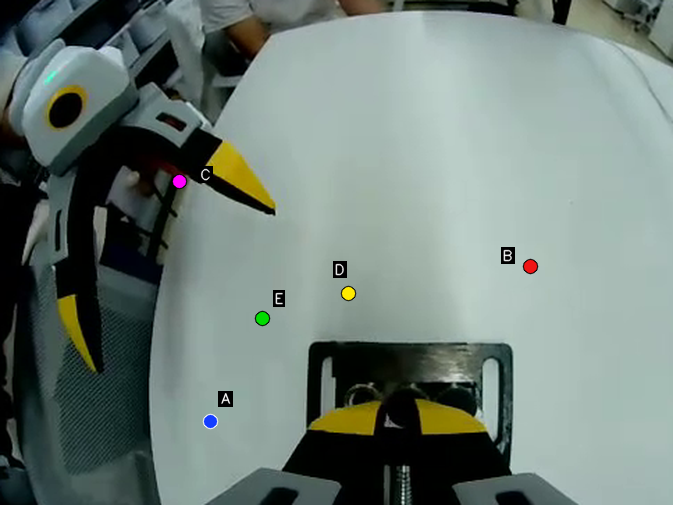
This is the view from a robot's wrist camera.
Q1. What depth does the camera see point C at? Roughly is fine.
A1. 56 in

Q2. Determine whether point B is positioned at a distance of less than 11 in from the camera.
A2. yep

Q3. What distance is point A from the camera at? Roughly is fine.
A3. 8 in

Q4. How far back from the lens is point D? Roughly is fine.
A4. 8 in

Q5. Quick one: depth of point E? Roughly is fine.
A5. 9 in

